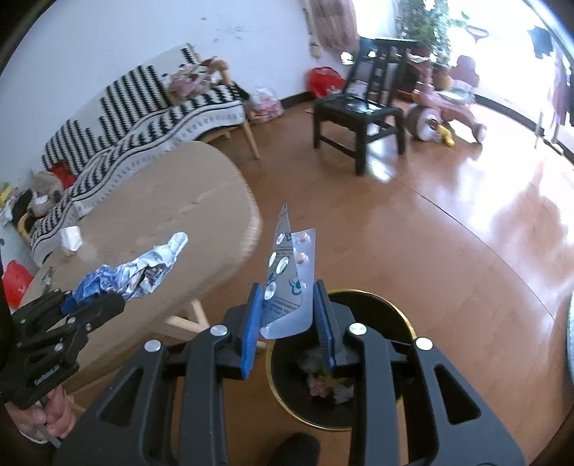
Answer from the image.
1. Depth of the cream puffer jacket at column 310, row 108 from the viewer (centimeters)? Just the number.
not in the image
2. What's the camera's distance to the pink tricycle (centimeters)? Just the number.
90.1
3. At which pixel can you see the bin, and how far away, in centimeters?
column 409, row 329, 29.1 centimetres
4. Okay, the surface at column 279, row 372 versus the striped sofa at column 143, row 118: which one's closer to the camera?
surface at column 279, row 372
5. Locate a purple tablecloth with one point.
purple tablecloth not visible
